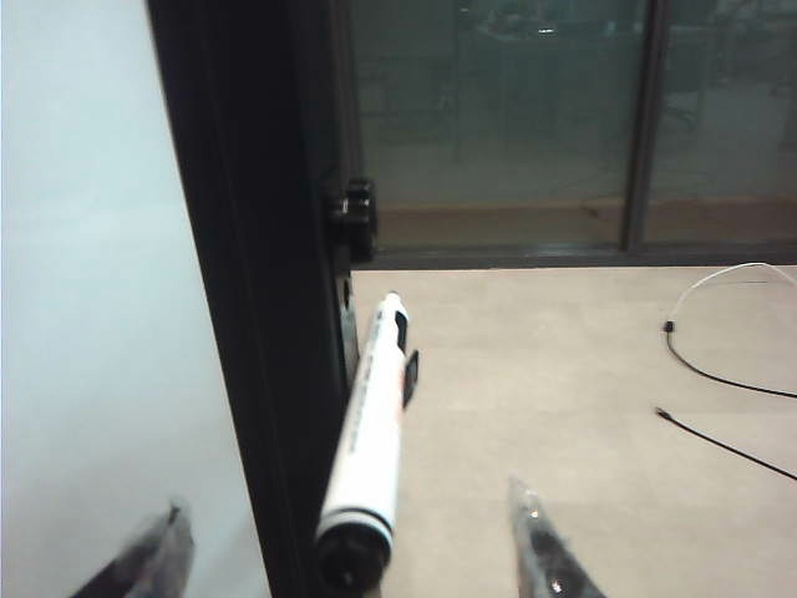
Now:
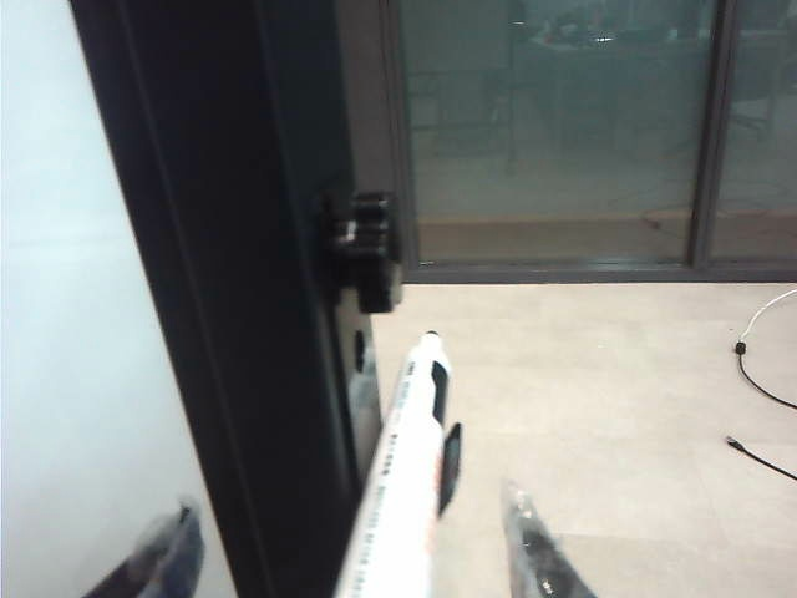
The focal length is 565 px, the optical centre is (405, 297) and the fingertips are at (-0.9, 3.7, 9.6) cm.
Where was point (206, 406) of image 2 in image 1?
[239, 337]
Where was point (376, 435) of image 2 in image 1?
[357, 361]
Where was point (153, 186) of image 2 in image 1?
[211, 173]
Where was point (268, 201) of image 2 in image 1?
[294, 184]
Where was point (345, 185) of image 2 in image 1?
[338, 174]
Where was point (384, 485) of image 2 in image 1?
[367, 385]
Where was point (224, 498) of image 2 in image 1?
[246, 421]
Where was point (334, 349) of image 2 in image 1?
[333, 290]
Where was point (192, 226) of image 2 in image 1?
[241, 201]
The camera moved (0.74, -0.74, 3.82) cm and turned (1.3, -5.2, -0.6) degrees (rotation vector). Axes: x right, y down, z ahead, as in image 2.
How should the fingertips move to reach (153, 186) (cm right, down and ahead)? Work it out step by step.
Match in image 1: (211, 173)
Lens distortion: small
Without the rotation = (211, 173) rotated by (-1.3, 5.2, 0.6) degrees = (269, 188)
Disparity in x = 269 - 153 = 116 px
Pixels from centre = 269 - 405 = -136 px
Depth = (focal length * move right - pixels from centre * move ahead) / disparity = (565 * 0.74 - (-136) * 3.82) / 116 = (418.1 - (-519.52)) / 116 = 937.62 / 116 = 8.1 cm
Right of the camera = (x - centre x) * depth / focal length = (153 - 405) * 8.1 / 565 = -3.6 cm
Down from the camera = (y - centre y) * depth / focal length = (186 - 297) * 8.1 / 565 = -1.6 cm
Offset = (right, down, depth) - fingertips = (-3.6, -1.6, 8.1) - (-0.9, 3.7, 9.6) = (-2.7, -5.3, -1.5) cm
Between the fingers? no
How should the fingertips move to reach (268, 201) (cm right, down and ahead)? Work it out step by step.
Match in image 1: (294, 184)
Lens distortion: small
Without the rotation = (294, 184) rotated by (-1.3, 5.2, 0.6) degrees = (348, 198)
Disparity in x = 348 - 268 = 80 px
Pixels from centre = 348 - 405 = -57 px
Depth = (focal length * move right - pixels from centre * move ahead) / disparity = (565 * 0.74 - (-57) * 3.82) / 80 = (418.1 - (-217.74)) / 80 = 635.84 / 80 = 7.9 cm
Right of the camera = (x - centre x) * depth / focal length = (268 - 405) * 7.9 / 565 = -1.9 cm
Down from the camera = (y - centre y) * depth / focal length = (201 - 297) * 7.9 / 565 = -1.3 cm
Offset = (right, down, depth) - fingertips = (-1.9, -1.3, 7.9) - (-0.9, 3.7, 9.6) = (-1.0, -5.0, -1.7) cm
Between the fingers? no
